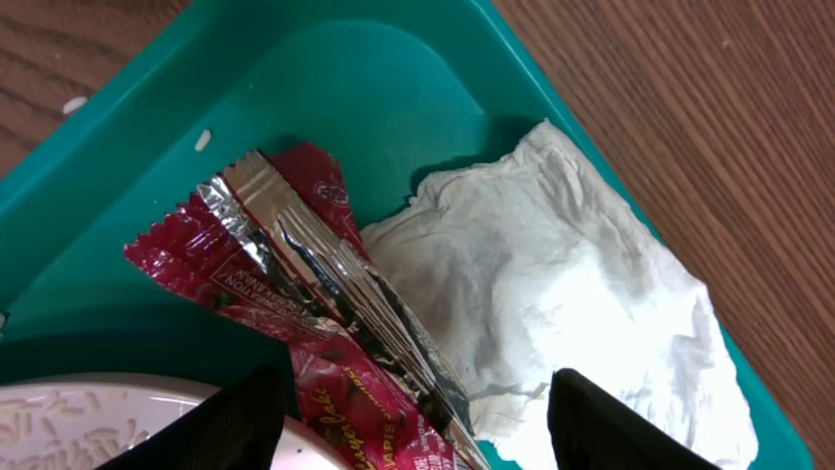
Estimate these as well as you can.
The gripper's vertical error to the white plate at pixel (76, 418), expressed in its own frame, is 1.8 cm down.
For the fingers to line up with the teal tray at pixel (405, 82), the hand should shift 0.3 cm to the left.
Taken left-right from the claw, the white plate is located 8.8 cm to the left.
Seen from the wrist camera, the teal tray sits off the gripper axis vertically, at 5.8 cm up.
